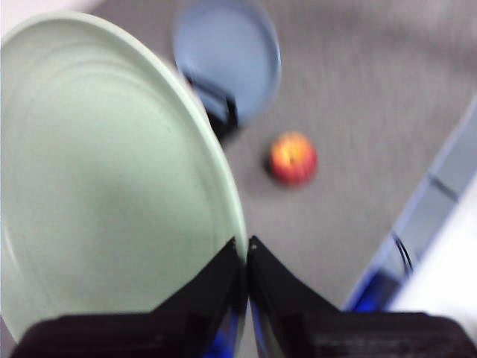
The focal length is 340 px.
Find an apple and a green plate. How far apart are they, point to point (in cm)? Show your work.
Apple: pixel (294, 158), depth ≈ 48.6 cm
Green plate: pixel (120, 197), depth ≈ 17.1 cm
Difference in the image plane ≈ 14.0 cm
Depth difference = 48.6 - 17.1 = 31.5 cm
Total distance = √(difference in the image plane² + depth difference²) = √(14.0² + 31.5²) = 34.5 cm
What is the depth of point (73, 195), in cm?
18.3
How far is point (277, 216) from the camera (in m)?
0.52
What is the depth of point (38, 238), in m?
0.20
